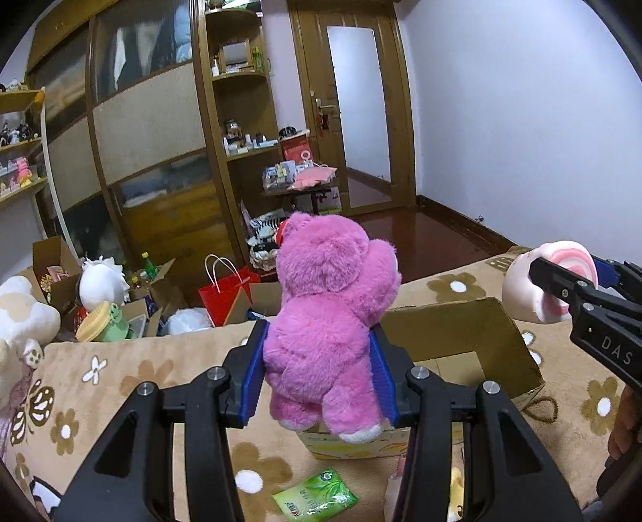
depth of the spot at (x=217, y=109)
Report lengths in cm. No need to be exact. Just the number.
97
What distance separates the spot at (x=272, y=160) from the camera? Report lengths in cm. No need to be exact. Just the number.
136
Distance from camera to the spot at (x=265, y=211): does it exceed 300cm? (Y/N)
N
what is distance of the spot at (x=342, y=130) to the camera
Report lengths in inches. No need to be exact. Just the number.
67
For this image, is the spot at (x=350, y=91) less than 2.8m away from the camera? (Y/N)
Y
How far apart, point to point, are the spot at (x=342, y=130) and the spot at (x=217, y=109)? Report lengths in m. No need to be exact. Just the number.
1.02
